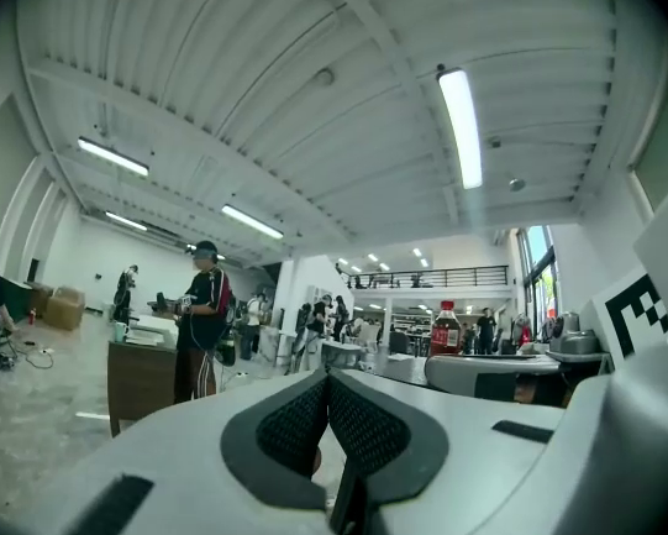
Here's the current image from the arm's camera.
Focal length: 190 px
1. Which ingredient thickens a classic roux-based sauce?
Flour
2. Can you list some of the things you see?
People, a bottle, a desk, cardboard boxes, ceiling lights
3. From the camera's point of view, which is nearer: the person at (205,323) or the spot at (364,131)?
person at (205,323)
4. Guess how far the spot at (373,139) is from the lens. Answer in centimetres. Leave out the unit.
166
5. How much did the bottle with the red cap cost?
I can't tell its price from the picture.
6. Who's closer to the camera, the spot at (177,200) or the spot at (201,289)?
spot at (201,289)
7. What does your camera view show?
It shows a large white indoor workspace with several people, a desk and a bottle, seen past the dark fingers of a gripper.
